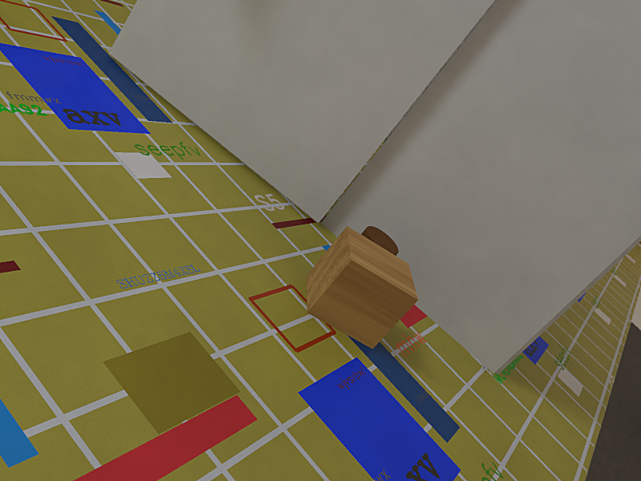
Input: Which is more close to camera, pixel (x=44, y=115) or pixel (x=606, y=362)?
Output: Pixel (x=44, y=115)
Input: Would the block at (x=360, y=288) be more than 19cm from the camera in this shot? (yes/no)
Output: Yes
Input: checking depth order, pixel (x=323, y=95) or pixel (x=400, y=280) nearer the camera?
Output: Pixel (x=400, y=280)
Input: need distance the block at (x=360, y=288) to pixel (x=400, y=280)
Report lengths in centimetres.
Output: 2.5cm
Input: how much further is pixel (x=616, y=268) than pixel (x=603, y=292) from the cam
Report lengths in centimetres.
Output: 19.5cm
Input: What's the straight distance from pixel (x=323, y=95) over to pixel (x=616, y=268) (centimetres)?
Output: 79.7cm
Input: Depth estimate for pixel (x=620, y=243), please. Report lengths in centimetres.
Output: 40.3cm
Input: Please determine how far apart pixel (x=620, y=243) and pixel (x=44, y=115) are. Report lengths in centimetres.
Output: 34.0cm
